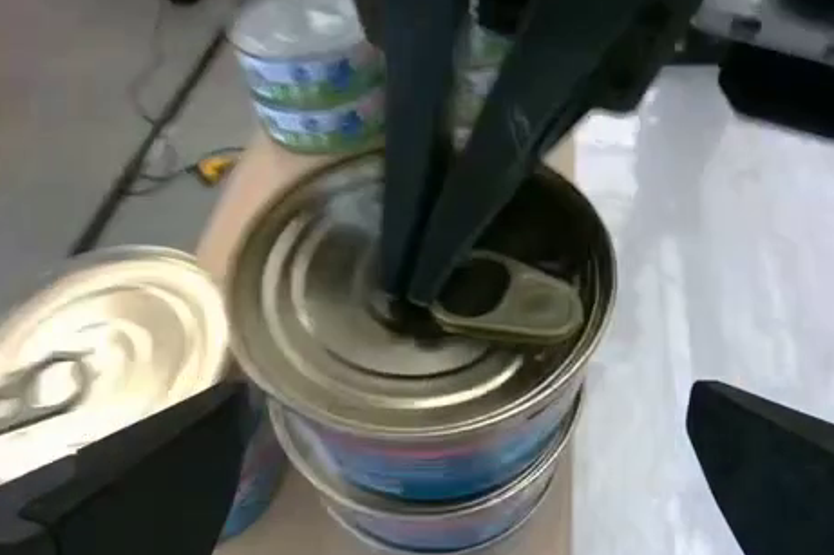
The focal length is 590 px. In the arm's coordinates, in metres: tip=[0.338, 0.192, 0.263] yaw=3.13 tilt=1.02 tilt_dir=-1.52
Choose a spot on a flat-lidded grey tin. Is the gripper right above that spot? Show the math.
Flat-lidded grey tin: at (424, 405)
Going straight down, the gripper lands at: (474, 408)
Error right in the picture ≈ -0.009 m
Error up in the picture ≈ 0.001 m
Picture right, in the arm's axes = (cos(yaw), sin(yaw)) = (cos(3.13), sin(3.13)) = (-1.000, 0.012)
Picture up, in the arm's axes = (-sin(yaw), cos(yaw)) = (-0.012, -1.000)
Move = error right × picture right + error up × picture up = -0.009 × (-1.000, 0.012) + 0.001 × (-0.012, -1.000) = (0.009, -0.001) m
New position = tip + move = (0.338, 0.192) + (0.009, -0.001) = (0.347, 0.191) m
Length of the move = √(0.009² + (-0.001)²) = 0.009 m
Lined up (within 0.02 m)? 0.009 < 0.02, so yes
